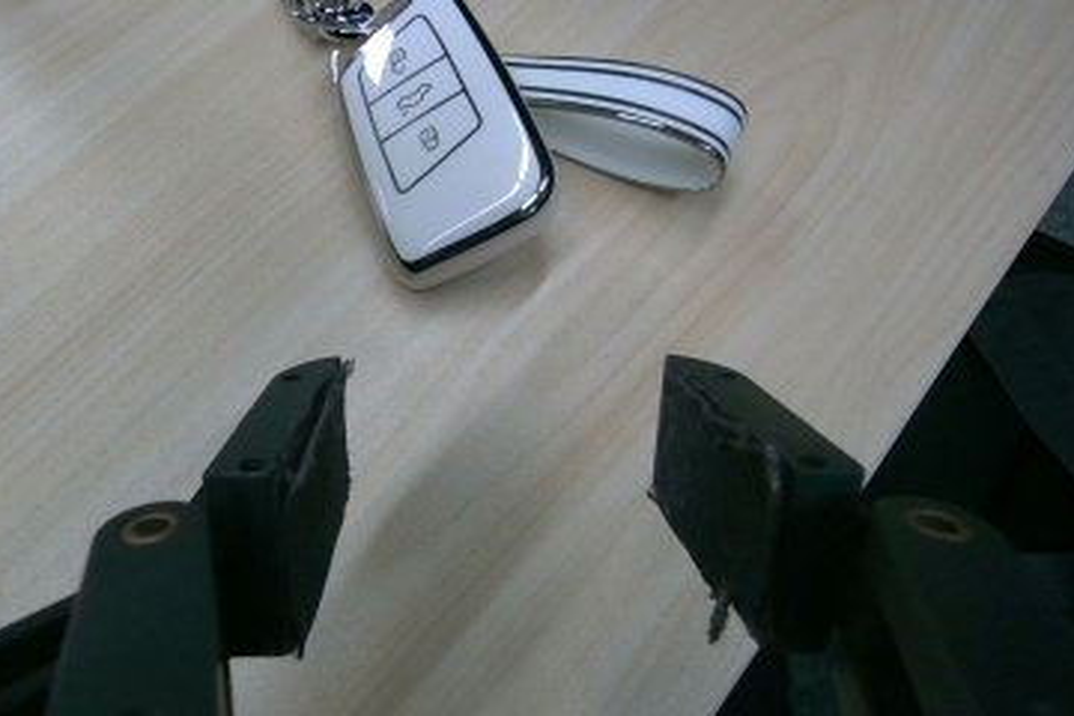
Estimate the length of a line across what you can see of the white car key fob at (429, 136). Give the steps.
Physical size: about 3.7 cm
Edges: (361, 167), (519, 97)
Size in the image = sqrt((519 - 361)^2 + (167 - 97)^2) = 173 px
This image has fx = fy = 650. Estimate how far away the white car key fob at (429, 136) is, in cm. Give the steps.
Depth = focal length * physical size / size in the image = 650 * 3.7 / 173 = 13.9 cm
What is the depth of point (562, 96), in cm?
14.6
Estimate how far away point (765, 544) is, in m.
0.071
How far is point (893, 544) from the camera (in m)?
0.062
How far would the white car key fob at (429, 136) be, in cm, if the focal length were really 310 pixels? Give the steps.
Depth = focal length * physical size / size in the image = 310 * 3.7 / 173 = 6.6 cm
